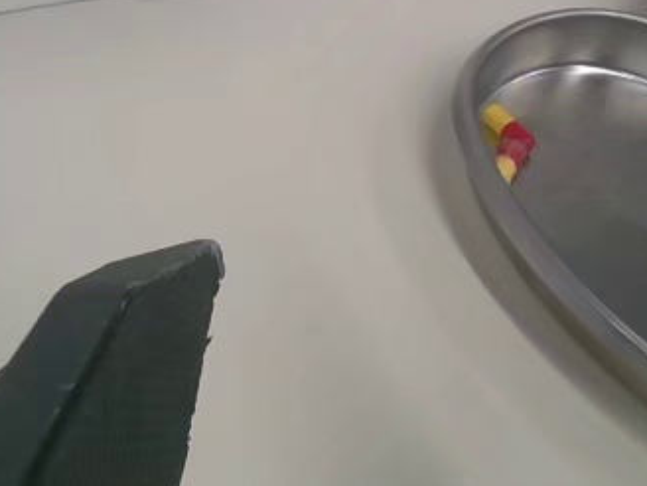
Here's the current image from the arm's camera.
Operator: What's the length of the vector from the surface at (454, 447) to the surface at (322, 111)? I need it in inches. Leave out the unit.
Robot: 4.7
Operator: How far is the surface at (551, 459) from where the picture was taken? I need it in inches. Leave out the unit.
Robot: 6.9
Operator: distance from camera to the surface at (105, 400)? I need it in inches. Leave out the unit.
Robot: 2.8
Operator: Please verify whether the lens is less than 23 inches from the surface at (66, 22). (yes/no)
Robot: Yes.
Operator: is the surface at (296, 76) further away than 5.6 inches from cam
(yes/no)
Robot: Yes.
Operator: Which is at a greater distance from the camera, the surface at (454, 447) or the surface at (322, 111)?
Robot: surface at (322, 111)
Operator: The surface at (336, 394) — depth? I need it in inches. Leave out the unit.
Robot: 7.3
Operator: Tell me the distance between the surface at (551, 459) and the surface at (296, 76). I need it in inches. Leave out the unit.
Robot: 6.0
